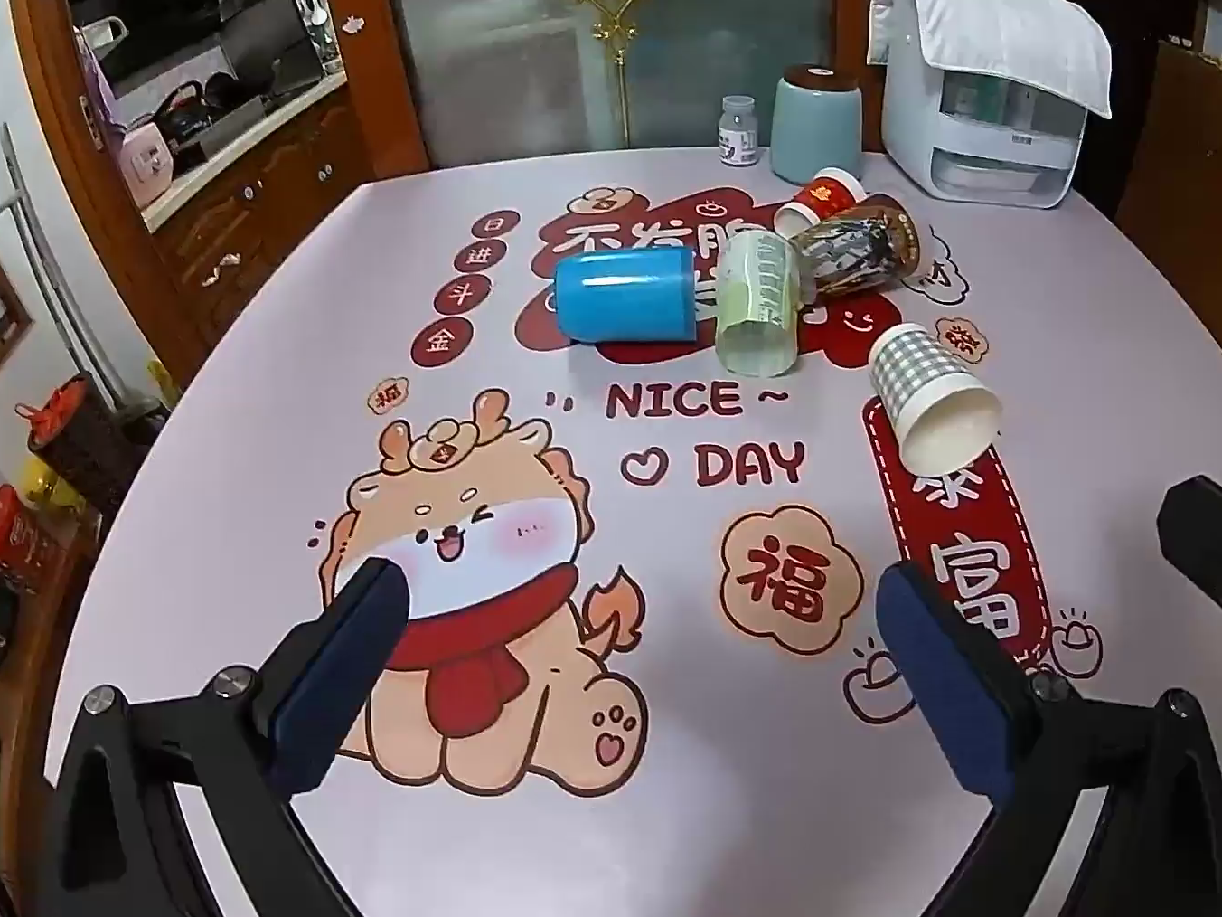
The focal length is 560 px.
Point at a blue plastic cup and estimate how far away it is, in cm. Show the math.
Pixel: (636, 293)
Edges: (554, 296), (694, 293)
Span in pixels = sqrt((694 - 554)^2 + (296 - 293)^2) = 140 px
Real span ≈ 10.1 cm
Depth = focal length * real span / span in pixels = 560 * 10.1 / 140 = 40.4 cm
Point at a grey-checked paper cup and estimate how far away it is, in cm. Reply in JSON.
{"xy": [933, 379], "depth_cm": 28.9}
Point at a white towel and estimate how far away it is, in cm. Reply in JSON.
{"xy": [982, 20], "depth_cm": 39.3}
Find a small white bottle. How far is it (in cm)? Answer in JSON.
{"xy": [737, 122], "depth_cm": 61.2}
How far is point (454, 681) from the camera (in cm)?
25.9
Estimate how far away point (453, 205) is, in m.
0.638
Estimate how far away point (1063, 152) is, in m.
0.489
